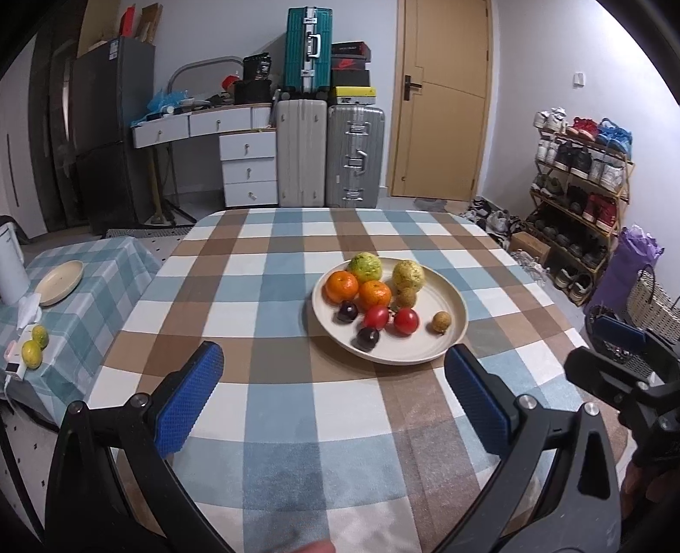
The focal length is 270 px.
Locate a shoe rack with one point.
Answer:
[582, 191]

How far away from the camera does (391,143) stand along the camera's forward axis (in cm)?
228.8

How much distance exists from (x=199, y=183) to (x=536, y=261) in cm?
286.2

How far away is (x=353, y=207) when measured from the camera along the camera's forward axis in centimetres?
185.3

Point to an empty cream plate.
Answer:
[60,282]

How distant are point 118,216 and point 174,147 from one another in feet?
2.684

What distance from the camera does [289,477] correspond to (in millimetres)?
202

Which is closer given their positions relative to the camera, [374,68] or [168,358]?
[168,358]

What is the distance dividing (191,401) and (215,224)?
64.3 centimetres

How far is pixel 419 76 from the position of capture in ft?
6.327

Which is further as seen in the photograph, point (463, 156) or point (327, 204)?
point (463, 156)

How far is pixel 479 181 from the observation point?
2.631 m

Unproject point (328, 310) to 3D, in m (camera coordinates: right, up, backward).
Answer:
(-0.017, -0.051, -0.393)

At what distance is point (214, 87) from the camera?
5.586ft

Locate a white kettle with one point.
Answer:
(8, 264)

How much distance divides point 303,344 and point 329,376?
6.1 centimetres

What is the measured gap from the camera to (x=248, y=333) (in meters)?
0.354

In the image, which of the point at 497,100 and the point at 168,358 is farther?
the point at 497,100

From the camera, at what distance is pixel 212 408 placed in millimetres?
252

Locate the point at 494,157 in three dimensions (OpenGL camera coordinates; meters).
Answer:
(1.744, 1.312, -2.396)
